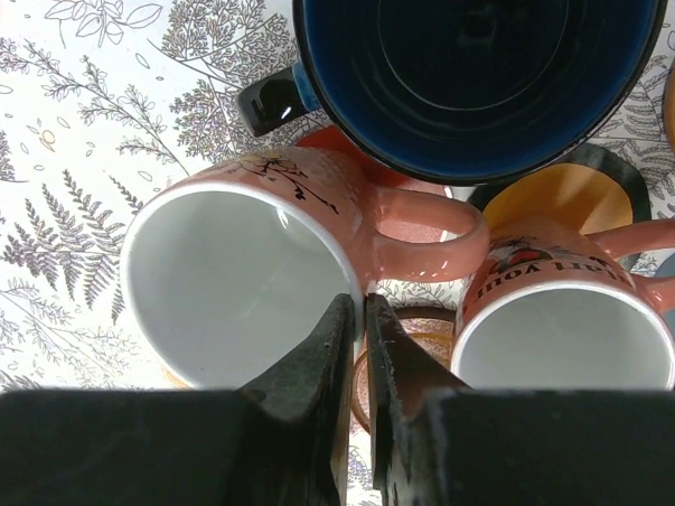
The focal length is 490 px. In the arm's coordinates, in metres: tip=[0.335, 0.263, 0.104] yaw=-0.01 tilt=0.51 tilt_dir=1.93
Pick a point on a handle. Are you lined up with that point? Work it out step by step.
Handle: at (419, 262)
Where the gripper would land: (371, 276)
Offset right in the image ≈ 0.015 m
Offset up in the image ≈ 0.005 m
Image right, in the arm's axes = (cos(yaw), sin(yaw)) = (cos(-0.01), sin(-0.01)) = (1.000, -0.010)
Image up, in the arm's axes = (-sin(yaw), cos(yaw)) = (0.010, 1.000)
Move = offset right × image right + offset up × image up = 0.015 × (1.000, -0.010) + 0.005 × (0.010, 1.000) = (0.015, 0.005) m
Target = tip + move = (0.335, 0.263) + (0.015, 0.005) = (0.350, 0.268) m
Length of the move = √(0.015² + 0.005²) = 0.016 m
Lined up (within 0.02 m)? 0.016 < 0.02, so yes
